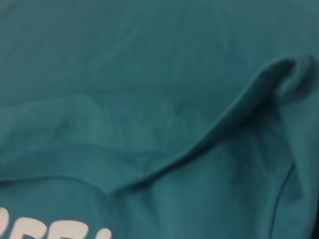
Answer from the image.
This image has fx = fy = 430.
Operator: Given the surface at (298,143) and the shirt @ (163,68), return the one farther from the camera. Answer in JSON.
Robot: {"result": "shirt @ (163,68)"}
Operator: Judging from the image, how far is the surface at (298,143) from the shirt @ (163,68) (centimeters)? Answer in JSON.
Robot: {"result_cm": 13.6}
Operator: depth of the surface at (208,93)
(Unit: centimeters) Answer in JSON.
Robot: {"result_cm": 32.1}
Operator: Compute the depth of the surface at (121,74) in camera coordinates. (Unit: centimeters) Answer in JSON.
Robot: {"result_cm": 37.7}
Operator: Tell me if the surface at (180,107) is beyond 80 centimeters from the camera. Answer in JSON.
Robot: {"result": false}
